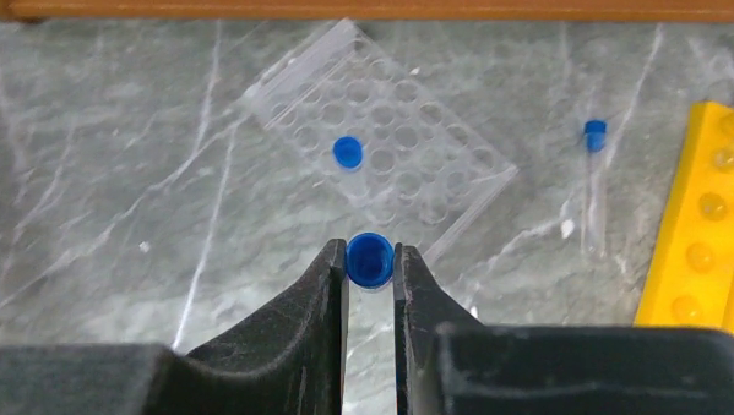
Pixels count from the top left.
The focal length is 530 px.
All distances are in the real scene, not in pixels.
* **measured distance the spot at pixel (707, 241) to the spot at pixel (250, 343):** 292 mm.
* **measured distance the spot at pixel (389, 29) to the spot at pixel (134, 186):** 185 mm.
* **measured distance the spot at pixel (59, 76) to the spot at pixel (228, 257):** 162 mm.
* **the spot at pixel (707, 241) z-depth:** 286 mm.
